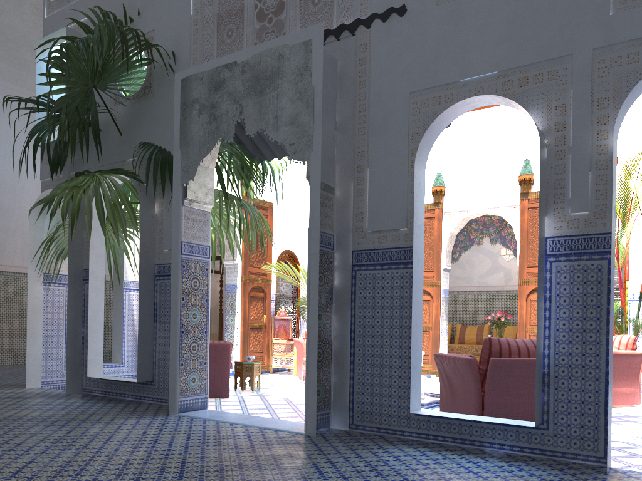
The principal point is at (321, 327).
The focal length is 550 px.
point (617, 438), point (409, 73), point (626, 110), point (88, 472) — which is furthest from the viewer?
point (617, 438)

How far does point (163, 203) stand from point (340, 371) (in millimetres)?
2062

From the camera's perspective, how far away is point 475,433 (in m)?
2.94

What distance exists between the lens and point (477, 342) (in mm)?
9652

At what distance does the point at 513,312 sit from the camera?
377 inches

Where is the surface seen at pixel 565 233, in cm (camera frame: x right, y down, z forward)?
(120, -46, 270)

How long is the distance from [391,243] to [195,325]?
5.15ft

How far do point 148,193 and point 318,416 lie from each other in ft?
7.71

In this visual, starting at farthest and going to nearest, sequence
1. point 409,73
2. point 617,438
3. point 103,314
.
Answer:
point 103,314, point 617,438, point 409,73

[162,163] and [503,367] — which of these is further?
[162,163]

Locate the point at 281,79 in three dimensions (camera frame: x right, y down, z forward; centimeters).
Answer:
(-24, -150, 332)

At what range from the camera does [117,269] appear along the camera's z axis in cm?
602

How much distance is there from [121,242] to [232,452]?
3.84 metres

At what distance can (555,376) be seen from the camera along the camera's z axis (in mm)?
2722

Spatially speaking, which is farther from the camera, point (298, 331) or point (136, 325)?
point (298, 331)

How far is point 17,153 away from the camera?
784 centimetres

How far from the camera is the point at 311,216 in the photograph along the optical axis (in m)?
3.20

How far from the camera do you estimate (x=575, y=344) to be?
2.67 meters

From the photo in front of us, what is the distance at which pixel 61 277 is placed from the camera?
18.0 feet

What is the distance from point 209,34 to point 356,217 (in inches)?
76.7

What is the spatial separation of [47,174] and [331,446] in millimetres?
4109

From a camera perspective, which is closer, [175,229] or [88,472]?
[88,472]

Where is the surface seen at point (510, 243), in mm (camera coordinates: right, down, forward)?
(2638, -1159, 7639)
